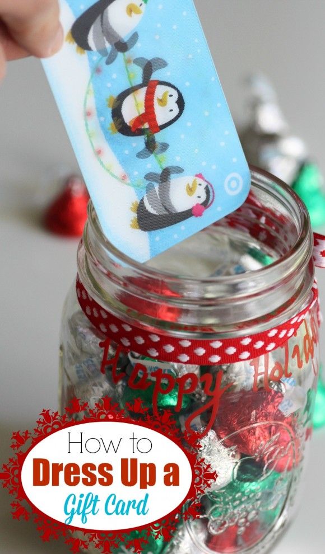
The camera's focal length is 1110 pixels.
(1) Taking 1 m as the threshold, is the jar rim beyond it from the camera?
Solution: No
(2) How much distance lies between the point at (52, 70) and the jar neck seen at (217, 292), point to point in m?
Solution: 0.099
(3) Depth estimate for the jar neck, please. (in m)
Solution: 0.403
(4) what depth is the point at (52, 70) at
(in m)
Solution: 0.385
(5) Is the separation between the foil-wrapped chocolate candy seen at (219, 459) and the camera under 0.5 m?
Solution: Yes
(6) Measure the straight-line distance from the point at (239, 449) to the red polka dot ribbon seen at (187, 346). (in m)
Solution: 0.048
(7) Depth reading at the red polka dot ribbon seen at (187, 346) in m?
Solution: 0.408
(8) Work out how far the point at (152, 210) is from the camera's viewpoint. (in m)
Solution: 0.421
